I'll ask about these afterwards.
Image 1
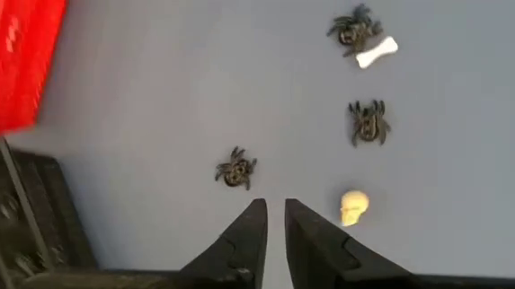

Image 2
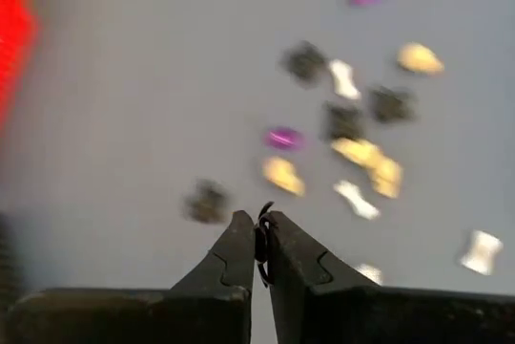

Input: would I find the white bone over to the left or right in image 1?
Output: right
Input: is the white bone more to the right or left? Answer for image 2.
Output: right
